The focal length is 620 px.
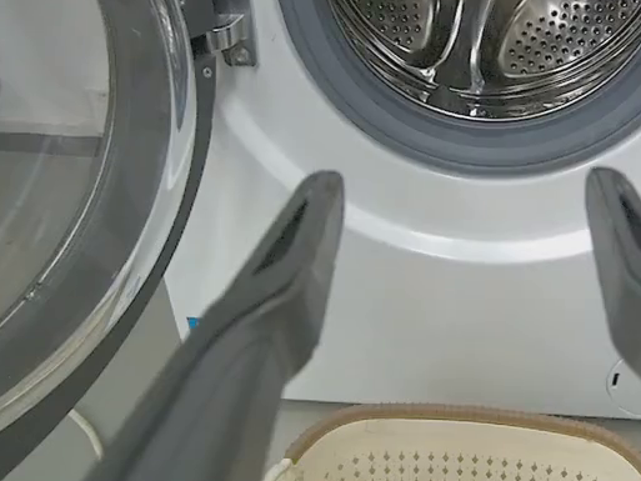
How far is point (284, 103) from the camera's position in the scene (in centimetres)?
52.3

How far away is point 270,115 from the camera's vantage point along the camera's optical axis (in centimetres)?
53.1

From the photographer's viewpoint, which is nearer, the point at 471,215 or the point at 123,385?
the point at 471,215

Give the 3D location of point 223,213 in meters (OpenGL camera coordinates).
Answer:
(-0.083, 0.025, -0.578)

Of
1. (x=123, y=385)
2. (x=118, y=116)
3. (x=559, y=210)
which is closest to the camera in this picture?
(x=118, y=116)

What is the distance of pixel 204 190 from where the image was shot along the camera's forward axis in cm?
56.3

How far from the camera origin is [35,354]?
35.2 cm

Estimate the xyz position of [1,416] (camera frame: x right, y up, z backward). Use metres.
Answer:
(-0.137, -0.076, -0.323)

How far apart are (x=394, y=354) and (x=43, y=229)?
346mm

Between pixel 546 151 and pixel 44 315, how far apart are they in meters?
0.362

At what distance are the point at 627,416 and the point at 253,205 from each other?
1.439ft

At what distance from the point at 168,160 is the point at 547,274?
34.0 centimetres

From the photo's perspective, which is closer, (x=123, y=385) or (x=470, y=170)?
(x=470, y=170)

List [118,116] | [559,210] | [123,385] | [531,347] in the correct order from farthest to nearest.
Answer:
1. [123,385]
2. [531,347]
3. [559,210]
4. [118,116]

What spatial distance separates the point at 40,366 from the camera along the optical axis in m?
0.337

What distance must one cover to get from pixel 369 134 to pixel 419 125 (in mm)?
43

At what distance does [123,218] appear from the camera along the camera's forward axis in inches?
15.20

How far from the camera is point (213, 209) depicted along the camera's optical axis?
0.576 metres

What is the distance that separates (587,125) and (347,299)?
27.6 centimetres

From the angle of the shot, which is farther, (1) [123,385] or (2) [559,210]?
(1) [123,385]

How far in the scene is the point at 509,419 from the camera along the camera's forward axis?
1.658 ft

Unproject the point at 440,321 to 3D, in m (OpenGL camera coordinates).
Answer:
(0.114, -0.080, -0.596)

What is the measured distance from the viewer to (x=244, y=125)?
0.535 m
